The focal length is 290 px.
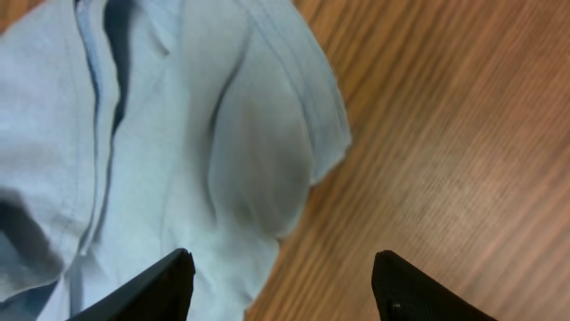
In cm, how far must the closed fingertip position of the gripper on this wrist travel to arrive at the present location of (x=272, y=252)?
6.5

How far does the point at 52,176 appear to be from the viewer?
146mm

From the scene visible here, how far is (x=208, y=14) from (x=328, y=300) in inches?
6.30

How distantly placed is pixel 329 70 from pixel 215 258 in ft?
0.38

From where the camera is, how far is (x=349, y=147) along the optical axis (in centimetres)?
14.0

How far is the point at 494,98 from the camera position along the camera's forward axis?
13.1cm

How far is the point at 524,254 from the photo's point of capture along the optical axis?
0.15 m

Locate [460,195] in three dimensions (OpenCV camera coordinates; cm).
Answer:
(8.9, 1.8, 14.4)

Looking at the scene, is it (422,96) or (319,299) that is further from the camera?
(319,299)

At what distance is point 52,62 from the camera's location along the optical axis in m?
0.13

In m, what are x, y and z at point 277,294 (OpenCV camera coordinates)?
(-0.003, 0.077, 0.164)

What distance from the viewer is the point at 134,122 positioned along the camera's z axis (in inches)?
5.60

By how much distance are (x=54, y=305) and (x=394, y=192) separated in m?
0.20

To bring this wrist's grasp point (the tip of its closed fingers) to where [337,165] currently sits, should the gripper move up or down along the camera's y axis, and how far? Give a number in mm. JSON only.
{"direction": "up", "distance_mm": 32}

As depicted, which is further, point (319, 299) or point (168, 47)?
point (319, 299)

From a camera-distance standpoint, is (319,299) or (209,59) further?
(319,299)

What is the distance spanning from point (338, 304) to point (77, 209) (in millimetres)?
151

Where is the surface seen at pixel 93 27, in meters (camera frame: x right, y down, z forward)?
(-0.085, -0.060, 0.129)

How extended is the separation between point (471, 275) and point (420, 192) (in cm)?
5.9

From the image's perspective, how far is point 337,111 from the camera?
5.31 inches

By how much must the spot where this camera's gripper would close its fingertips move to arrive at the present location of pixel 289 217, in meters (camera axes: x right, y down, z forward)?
(0.004, -0.005, 0.056)

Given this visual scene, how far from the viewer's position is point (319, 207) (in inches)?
5.87

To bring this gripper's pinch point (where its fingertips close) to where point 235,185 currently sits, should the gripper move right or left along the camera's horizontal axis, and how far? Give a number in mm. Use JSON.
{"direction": "left", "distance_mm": 24}

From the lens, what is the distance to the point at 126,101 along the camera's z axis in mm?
139

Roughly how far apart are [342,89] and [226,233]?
95mm
